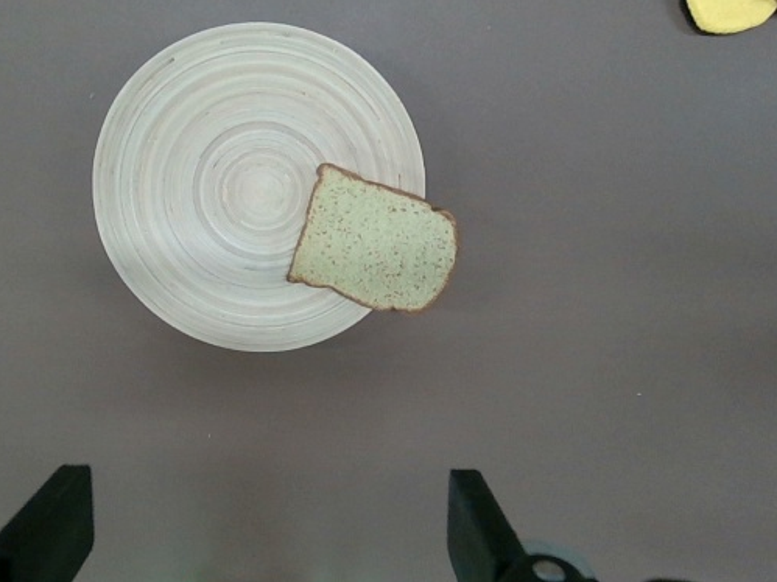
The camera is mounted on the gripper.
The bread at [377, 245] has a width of fourteen centimetres.
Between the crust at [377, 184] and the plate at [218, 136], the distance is fifteen centimetres.
